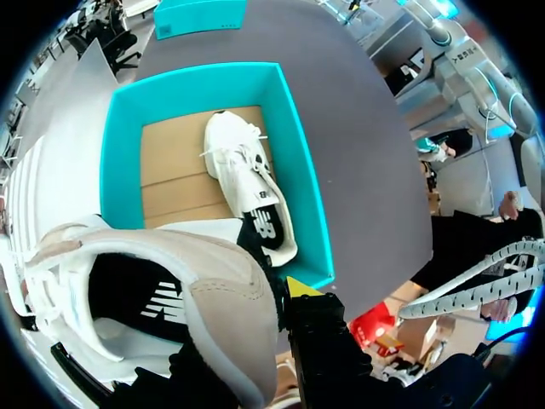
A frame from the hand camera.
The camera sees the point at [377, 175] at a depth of 17.9 inches.
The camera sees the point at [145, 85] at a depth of 7.5 inches.
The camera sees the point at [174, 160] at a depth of 12.3 inches.
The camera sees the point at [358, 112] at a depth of 18.3 inches.
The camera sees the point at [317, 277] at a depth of 9.7 inches.
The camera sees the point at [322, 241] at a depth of 9.5 inches.
